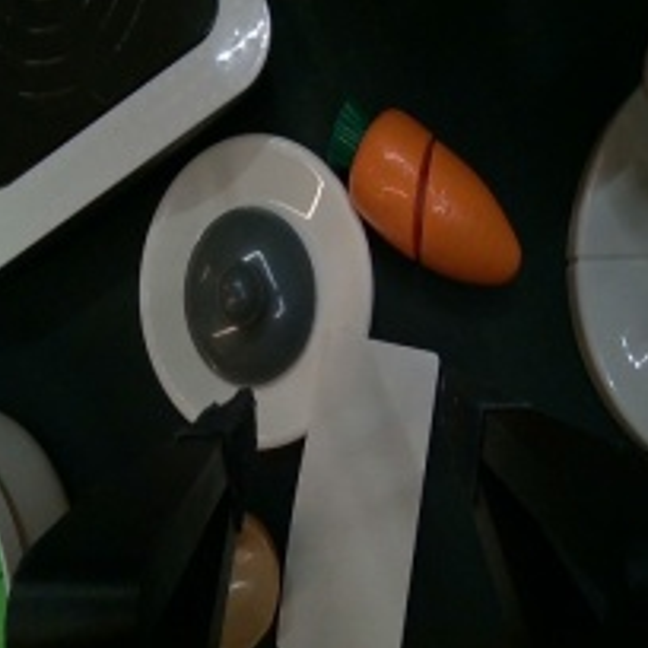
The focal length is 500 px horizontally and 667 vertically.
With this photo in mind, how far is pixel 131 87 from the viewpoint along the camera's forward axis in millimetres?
201

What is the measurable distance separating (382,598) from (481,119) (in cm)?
16.3

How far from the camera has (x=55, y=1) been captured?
0.677 feet

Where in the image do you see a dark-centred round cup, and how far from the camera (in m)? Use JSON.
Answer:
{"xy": [252, 274], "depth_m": 0.206}

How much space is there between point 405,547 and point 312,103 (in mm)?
154

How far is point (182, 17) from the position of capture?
0.20 metres

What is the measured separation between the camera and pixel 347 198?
216mm

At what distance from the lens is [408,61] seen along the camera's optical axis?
0.745 ft

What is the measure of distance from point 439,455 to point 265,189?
11.7 cm

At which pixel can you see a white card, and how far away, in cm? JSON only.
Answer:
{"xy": [360, 516], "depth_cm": 21.2}

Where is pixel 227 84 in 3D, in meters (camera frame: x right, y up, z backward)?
(-0.038, 0.070, -0.198)

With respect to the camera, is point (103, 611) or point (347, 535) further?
point (347, 535)

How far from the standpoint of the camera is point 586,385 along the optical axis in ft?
0.70

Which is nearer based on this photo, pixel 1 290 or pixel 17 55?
pixel 17 55

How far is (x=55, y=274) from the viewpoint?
9.37 inches

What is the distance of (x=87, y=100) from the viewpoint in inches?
7.99

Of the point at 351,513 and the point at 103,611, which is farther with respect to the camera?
the point at 351,513

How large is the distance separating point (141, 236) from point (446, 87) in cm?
14.9

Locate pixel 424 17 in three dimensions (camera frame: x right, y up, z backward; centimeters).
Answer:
(4.5, 10.3, -22.7)

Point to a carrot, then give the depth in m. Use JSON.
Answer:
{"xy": [436, 198], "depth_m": 0.196}
